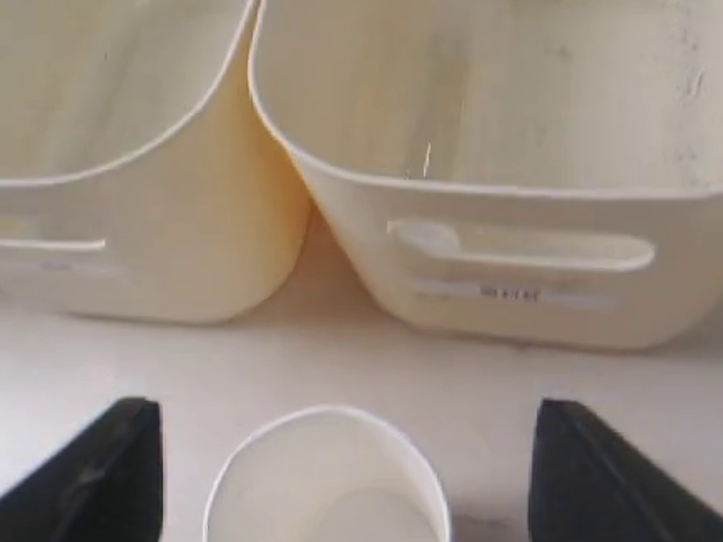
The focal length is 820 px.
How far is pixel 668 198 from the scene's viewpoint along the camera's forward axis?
0.678 feet

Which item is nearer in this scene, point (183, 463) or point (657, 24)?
point (183, 463)

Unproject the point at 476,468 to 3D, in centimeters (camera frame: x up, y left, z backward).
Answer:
(-7.7, -4.5, -32.7)

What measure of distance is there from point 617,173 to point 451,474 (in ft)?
0.507

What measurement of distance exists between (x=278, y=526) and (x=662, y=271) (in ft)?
0.540

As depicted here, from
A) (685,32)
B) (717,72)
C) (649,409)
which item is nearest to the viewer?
(649,409)

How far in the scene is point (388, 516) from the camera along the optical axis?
325mm

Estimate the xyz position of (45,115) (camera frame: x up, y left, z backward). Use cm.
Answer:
(8.3, 16.9, -43.7)

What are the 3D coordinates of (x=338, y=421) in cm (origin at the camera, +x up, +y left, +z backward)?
(-4.8, 0.7, -26.4)

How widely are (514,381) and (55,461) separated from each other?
0.264 m

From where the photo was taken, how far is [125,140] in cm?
43.8

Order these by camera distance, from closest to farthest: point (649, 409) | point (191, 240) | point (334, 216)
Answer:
point (334, 216) < point (191, 240) < point (649, 409)

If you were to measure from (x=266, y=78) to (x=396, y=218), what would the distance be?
2.52 inches

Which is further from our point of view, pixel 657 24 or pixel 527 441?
pixel 657 24

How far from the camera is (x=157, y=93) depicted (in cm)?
45.1

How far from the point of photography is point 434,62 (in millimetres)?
423

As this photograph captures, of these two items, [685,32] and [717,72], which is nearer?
[717,72]

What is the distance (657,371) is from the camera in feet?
1.087

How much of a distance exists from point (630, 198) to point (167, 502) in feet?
0.757

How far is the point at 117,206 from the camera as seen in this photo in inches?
10.31

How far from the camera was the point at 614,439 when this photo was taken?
0.105 m

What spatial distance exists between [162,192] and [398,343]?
13.6cm

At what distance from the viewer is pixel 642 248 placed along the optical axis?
252 millimetres
